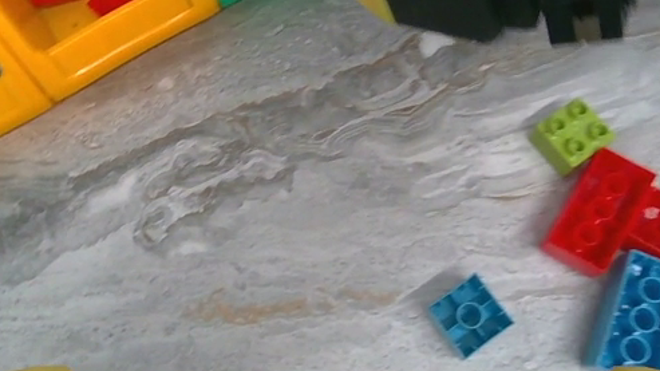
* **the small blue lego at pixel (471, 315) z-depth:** 26.9 centimeters
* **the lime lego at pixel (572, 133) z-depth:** 29.6 centimeters
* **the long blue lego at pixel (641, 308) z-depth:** 26.1 centimeters
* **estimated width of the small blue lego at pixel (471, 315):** 3.3 centimeters
